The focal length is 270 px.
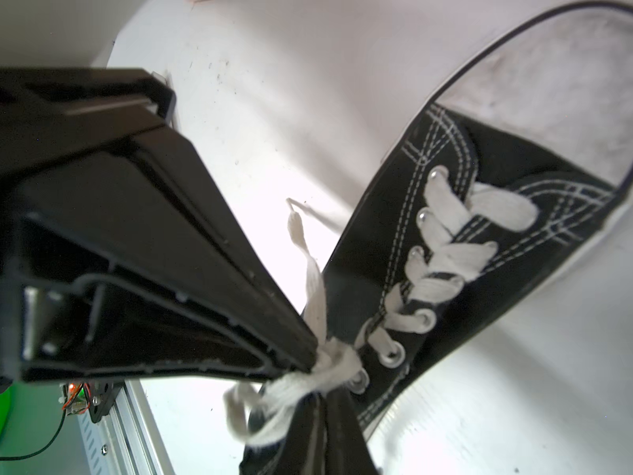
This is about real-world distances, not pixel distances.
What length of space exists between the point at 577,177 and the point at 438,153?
0.045 metres

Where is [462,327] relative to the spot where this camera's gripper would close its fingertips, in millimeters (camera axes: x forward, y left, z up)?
(10, -57, 17)

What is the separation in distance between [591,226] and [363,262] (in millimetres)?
83

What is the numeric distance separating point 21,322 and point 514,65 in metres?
0.163

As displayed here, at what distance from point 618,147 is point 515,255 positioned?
4.2cm

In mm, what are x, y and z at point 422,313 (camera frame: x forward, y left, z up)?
(101, -40, -27)

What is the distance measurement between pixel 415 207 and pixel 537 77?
58 mm

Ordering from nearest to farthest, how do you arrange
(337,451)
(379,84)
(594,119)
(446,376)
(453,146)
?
(337,451) < (594,119) < (453,146) < (446,376) < (379,84)

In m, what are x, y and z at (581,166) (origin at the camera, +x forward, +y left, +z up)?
(0.085, -0.086, 0.021)

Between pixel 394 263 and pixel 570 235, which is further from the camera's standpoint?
pixel 394 263

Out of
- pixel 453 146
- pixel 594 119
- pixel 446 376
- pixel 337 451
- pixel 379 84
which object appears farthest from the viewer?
pixel 379 84

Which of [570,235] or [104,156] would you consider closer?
[104,156]

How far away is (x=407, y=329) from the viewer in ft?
0.333

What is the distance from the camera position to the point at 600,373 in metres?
0.105

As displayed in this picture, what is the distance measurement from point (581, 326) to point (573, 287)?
15mm

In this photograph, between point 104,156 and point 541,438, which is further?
point 541,438

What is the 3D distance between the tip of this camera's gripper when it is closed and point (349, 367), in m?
0.014

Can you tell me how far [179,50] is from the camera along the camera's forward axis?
0.288m

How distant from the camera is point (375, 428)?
144mm

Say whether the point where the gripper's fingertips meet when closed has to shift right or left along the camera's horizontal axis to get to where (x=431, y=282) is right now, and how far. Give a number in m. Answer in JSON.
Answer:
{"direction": "right", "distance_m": 0.042}

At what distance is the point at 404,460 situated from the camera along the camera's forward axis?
5.58 inches

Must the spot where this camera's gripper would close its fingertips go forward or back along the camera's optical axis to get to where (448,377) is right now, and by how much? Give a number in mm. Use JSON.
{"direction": "forward", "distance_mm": 38}

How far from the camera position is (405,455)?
14.2cm

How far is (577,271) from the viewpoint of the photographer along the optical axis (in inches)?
4.34

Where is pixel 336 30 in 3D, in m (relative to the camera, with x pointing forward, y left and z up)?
(0.183, -0.014, 0.133)

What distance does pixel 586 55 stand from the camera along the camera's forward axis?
3.25 inches

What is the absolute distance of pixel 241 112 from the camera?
0.737 feet
